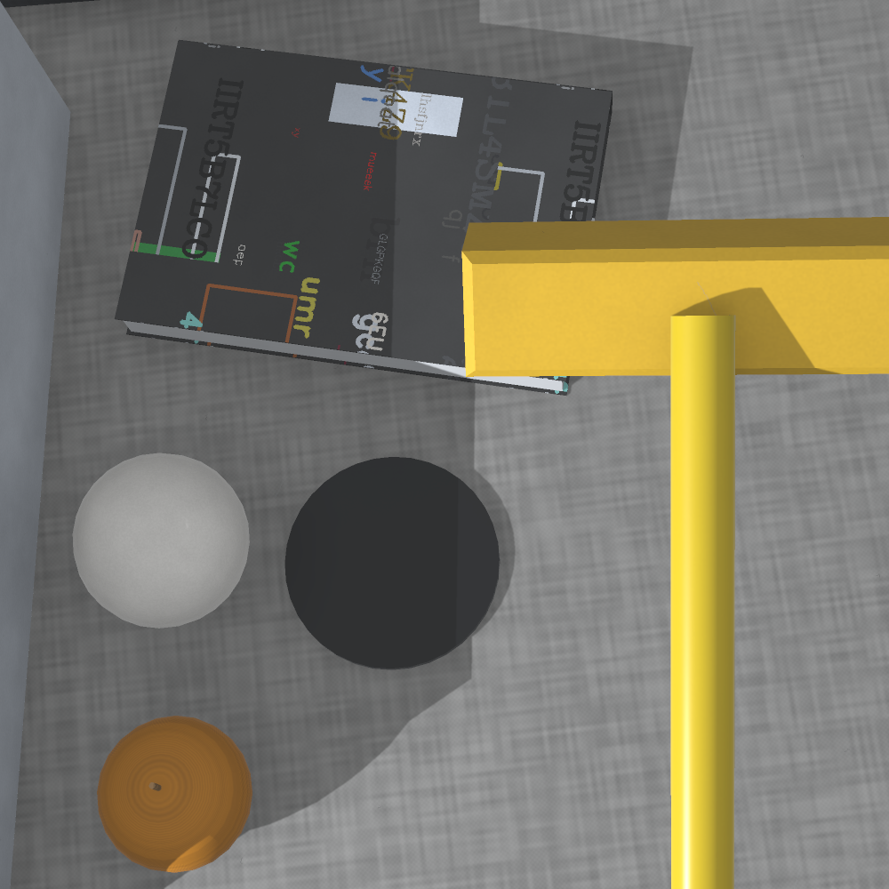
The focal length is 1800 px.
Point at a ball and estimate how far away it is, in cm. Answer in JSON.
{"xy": [161, 540], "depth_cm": 71.3}
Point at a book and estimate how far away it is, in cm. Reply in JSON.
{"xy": [345, 203], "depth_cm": 79.8}
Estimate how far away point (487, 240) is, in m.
0.343
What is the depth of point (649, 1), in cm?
83.7
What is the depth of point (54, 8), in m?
0.862
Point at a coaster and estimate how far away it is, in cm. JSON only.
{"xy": [392, 563], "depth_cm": 77.1}
